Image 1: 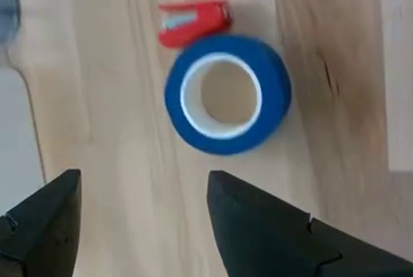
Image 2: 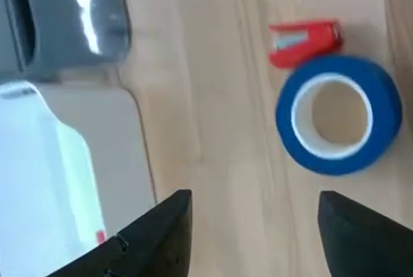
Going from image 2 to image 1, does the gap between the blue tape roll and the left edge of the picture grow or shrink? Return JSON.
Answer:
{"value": "shrink"}
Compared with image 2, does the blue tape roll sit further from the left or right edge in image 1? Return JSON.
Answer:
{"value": "right"}
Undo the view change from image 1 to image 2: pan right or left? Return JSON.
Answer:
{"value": "right"}
